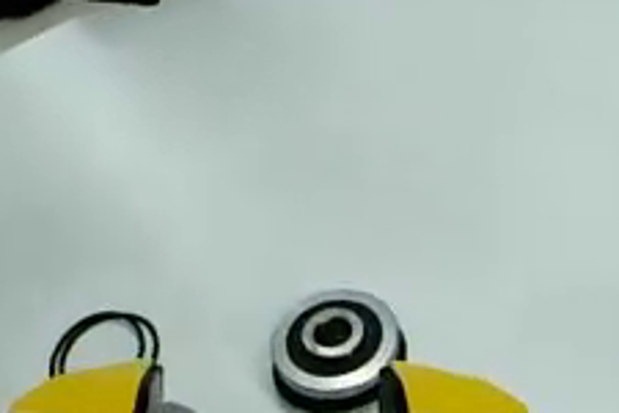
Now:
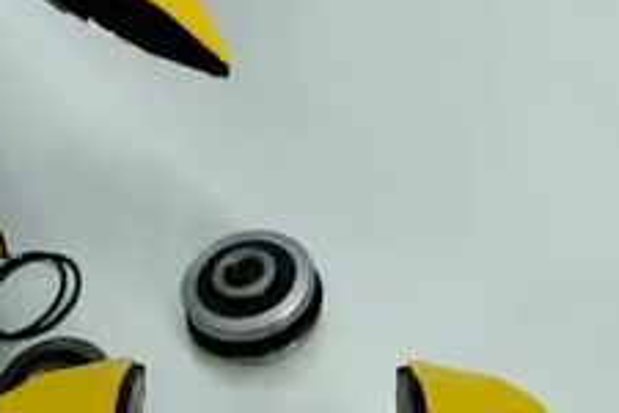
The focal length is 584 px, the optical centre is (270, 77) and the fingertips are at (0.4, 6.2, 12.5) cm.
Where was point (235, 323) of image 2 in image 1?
[325, 381]
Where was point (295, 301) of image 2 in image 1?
[384, 358]
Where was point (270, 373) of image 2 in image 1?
out of view
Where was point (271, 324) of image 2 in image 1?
[361, 383]
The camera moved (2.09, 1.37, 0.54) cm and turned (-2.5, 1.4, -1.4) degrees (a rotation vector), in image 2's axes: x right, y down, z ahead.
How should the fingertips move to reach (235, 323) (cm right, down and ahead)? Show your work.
Same point in image 1: (325, 381)
Lens distortion: too large to triangulate
Estimated depth ≈ 15.8 cm
Right of the camera ≈ -1.0 cm
Down from the camera ≈ 7.1 cm
From the fingertips = (right, down, depth) - fingertips = (-1.0, 7.1, 15.8) - (0.4, 6.2, 12.5) = (-1.4, 0.9, 3.3) cm
Would the fingertips close on that exact spot? no
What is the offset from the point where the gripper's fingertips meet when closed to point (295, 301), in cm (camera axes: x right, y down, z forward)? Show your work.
Same point in image 1: (384, 358)
Lens distortion: too large to triangulate
Estimated depth ≈ 16.1 cm
Right of the camera ≈ 0.7 cm
Down from the camera ≈ 6.5 cm
From the fingertips = (right, down, depth) - fingertips = (0.7, 6.5, 16.1) - (0.4, 6.2, 12.5) = (0.3, 0.3, 3.6) cm
Would the fingertips close on that exact spot? no
